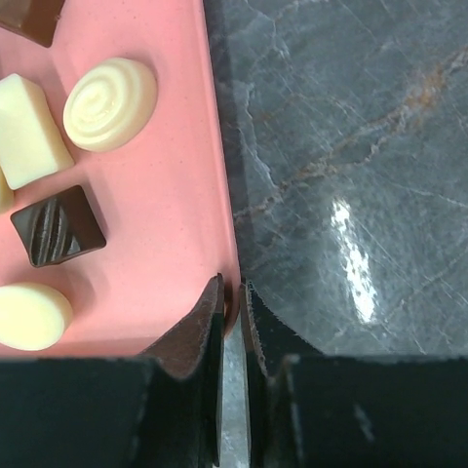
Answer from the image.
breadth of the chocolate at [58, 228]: 2.7 cm
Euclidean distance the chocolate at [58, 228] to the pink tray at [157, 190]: 3.9 cm
